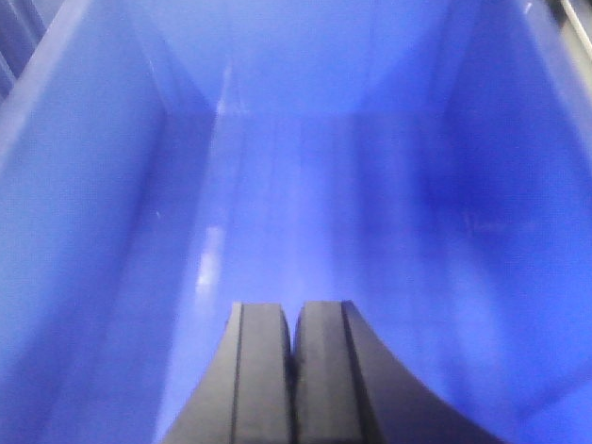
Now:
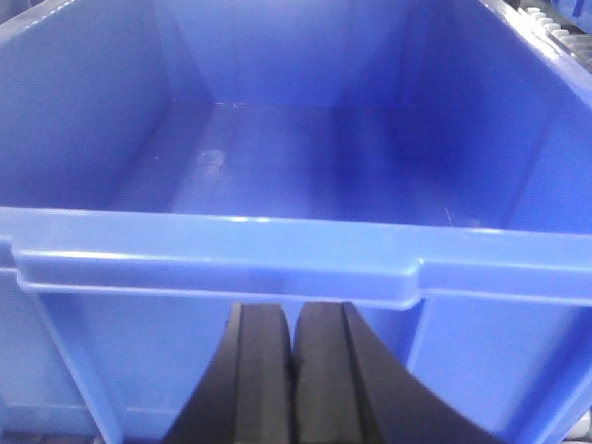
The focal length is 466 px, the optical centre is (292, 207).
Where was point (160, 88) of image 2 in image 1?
[149, 111]
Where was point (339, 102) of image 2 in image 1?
[359, 107]
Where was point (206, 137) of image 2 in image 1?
[208, 173]
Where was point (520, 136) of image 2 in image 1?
out of view
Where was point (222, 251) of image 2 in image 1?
out of view
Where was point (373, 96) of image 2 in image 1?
[400, 100]
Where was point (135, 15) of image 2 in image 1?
[107, 50]
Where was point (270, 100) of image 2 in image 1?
[278, 108]
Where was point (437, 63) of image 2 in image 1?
[483, 90]
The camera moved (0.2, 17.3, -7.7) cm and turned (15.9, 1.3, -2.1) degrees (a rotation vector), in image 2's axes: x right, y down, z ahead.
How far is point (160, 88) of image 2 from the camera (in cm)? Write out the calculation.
Match in image 1: (149, 111)
Lens distortion: small
With the camera's turn undone = (149, 111) rotated by (-15.9, -1.3, 2.1) degrees = (141, 236)
Shift in y = 236 - 88 = 148 px
Pixels from centre = 236 - 207 = 29 px
Depth = (focal length * move down - pixels from centre * move ahead) / shift = (466 * 17.3 - 29 * (-7.7)) / 148 = (8061.8 - (-223.3)) / 148 = 8285.1 / 148 = 56.0 cm
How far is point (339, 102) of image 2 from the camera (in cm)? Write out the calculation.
Match in image 1: (359, 107)
Lens distortion: small
With the camera's turn undone = (359, 107) rotated by (-15.9, -1.3, 2.1) degrees = (348, 240)
Shift in y = 240 - 102 = 138 px
Pixels from centre = 240 - 207 = 33 px
Depth = (focal length * move down - pixels from centre * move ahead) / shift = (466 * 17.3 - 33 * (-7.7)) / 138 = (8061.8 - (-254.1)) / 138 = 8315.9 / 138 = 60.3 cm
